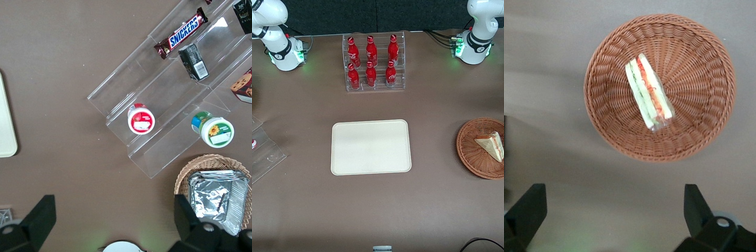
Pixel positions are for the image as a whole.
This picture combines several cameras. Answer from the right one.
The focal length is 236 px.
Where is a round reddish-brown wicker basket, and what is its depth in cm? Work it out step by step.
Pixel: (602, 109)
Opposite edges: (601, 134), (719, 40)
Apparent size = √((719 - 601)² + (134 - 40)²) = 151 px
True size ≈ 29.5 cm
Distance from the camera = focal length · true size / apparent size = 236 · 29.5 / 151 = 46.1 cm
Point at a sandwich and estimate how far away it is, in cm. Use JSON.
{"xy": [649, 92], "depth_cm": 42.1}
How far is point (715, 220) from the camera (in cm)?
10.5
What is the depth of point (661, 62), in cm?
47.6
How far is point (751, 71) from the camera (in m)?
0.492
